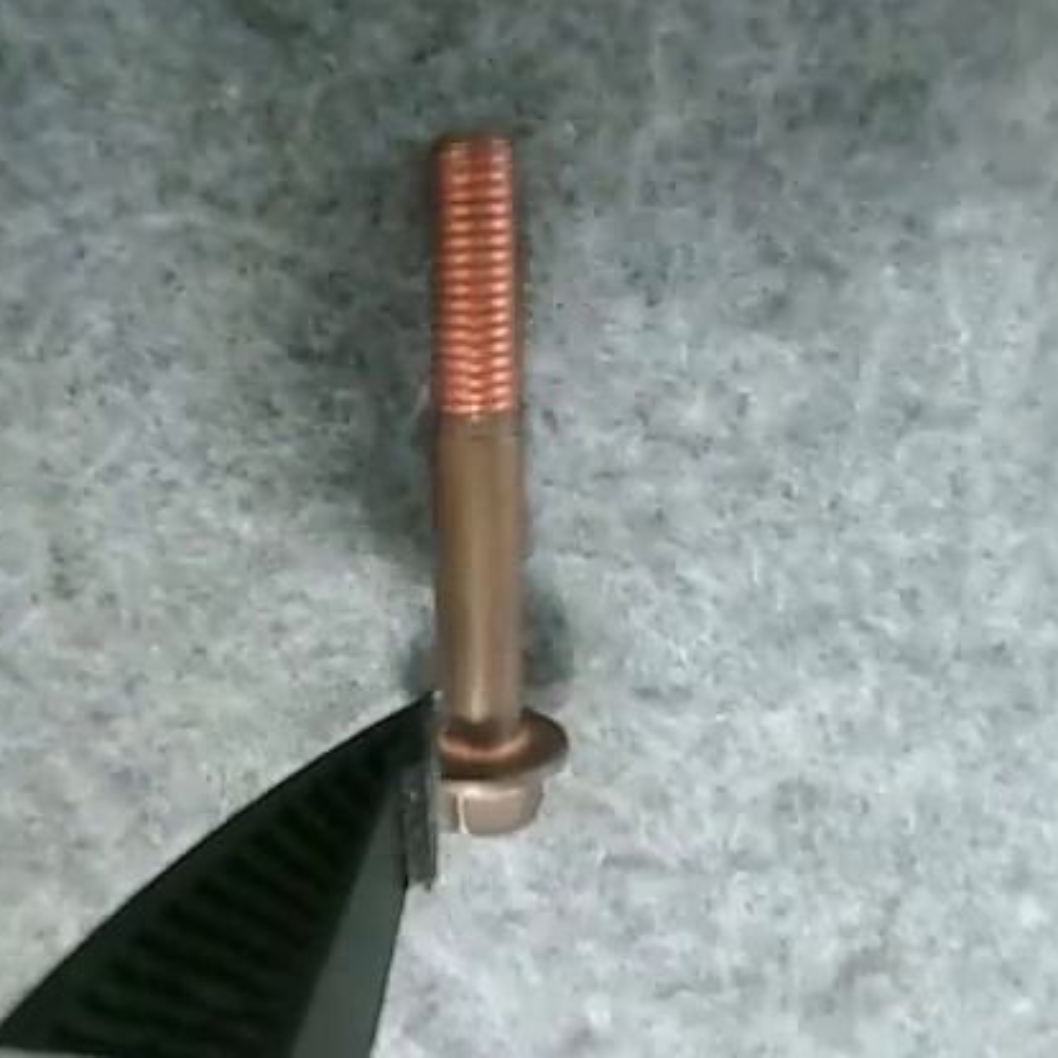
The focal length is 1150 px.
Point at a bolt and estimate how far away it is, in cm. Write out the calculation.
Location: (478, 467)
Endpoints: (479, 135), (506, 831)
Apparent size = √((506 − 479)² + (831 − 135)²) = 697 px
Actual size ≈ 7.3 cm
Depth = focal length × actual size / apparent size = 1150 × 7.3 / 697 = 12.0 cm
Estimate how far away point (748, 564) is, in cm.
13.8
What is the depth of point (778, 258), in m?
0.13
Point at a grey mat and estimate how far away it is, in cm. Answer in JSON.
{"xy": [931, 340], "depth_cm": 13.2}
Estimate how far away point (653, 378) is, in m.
0.13
